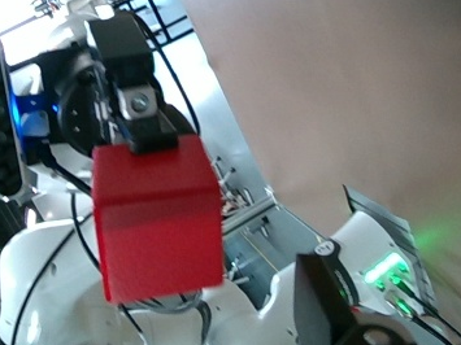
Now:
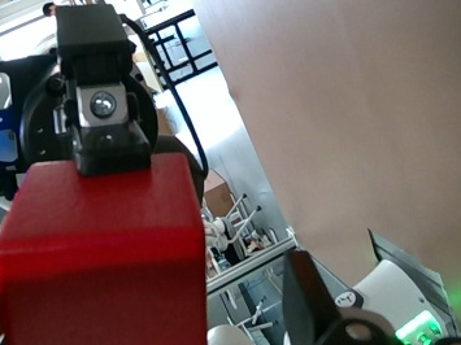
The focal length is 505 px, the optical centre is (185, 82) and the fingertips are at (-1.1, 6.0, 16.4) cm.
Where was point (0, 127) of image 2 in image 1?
[34, 109]
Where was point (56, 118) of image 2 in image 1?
[98, 108]
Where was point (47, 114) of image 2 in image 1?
[81, 100]
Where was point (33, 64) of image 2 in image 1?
[58, 57]
